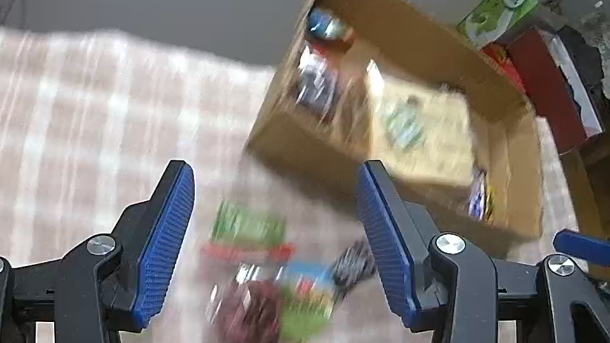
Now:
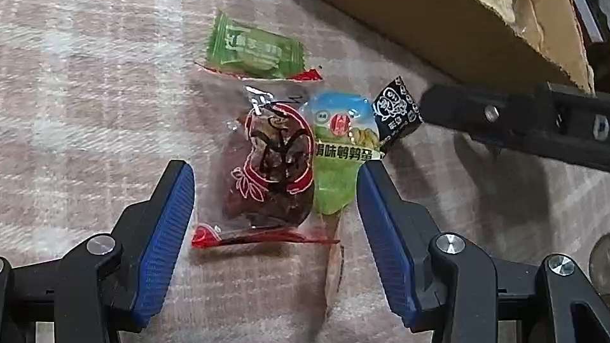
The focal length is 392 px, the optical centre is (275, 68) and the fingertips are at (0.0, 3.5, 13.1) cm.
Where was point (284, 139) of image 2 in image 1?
[260, 300]
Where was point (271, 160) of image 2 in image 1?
[252, 312]
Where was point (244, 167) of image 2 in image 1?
[234, 314]
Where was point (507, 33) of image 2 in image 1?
[454, 213]
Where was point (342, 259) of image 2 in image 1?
out of view
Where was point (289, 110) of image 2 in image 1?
[267, 280]
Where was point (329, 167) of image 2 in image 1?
[293, 314]
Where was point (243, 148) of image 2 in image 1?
[234, 302]
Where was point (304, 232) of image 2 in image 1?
out of view
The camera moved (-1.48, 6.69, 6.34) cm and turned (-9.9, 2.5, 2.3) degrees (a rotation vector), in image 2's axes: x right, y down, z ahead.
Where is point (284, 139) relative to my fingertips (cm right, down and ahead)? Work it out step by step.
Same point in image 1: (260, 300)
Lens distortion: too large to triangulate
Depth by eye ≈ 13.1 cm
Right of the camera = (x - centre x) * depth / focal length = (284 - 275) * 13.1 / 392 = 0.3 cm
Down from the camera = (y - centre y) * depth / focal length = (139 - 68) * 13.1 / 392 = 2.4 cm
From the fingertips = (right, down, depth) - fingertips = (0.3, 2.4, 13.1) - (0.0, 3.5, 13.1) = (0.3, -1.1, 0.0) cm
If I closed now, would that point be between the fingertips? maybe
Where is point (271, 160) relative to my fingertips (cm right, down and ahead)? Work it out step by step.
Same point in image 1: (252, 312)
Lens distortion: too large to triangulate
Depth by eye ≈ 12.6 cm
Right of the camera = (x - centre x) * depth / focal length = (271 - 275) * 12.6 / 392 = -0.1 cm
Down from the camera = (y - centre y) * depth / focal length = (160 - 68) * 12.6 / 392 = 3.0 cm
From the fingertips = (right, down, depth) - fingertips = (-0.1, 3.0, 12.6) - (0.0, 3.5, 13.1) = (-0.1, -0.5, -0.5) cm
If I closed now, would that point be between the fingertips? yes
